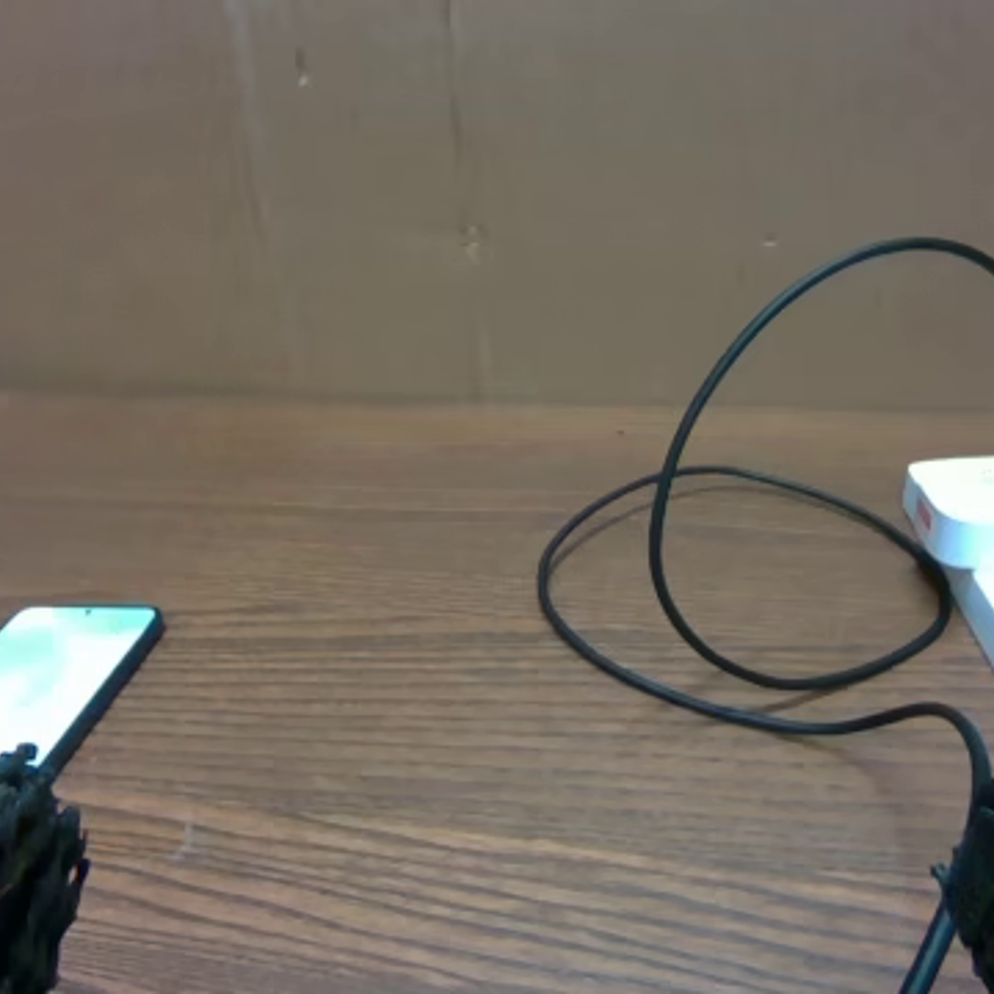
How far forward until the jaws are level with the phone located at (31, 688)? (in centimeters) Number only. 23.4
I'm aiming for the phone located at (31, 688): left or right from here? left
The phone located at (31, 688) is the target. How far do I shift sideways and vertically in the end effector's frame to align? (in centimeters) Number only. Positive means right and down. -21.2, 16.0
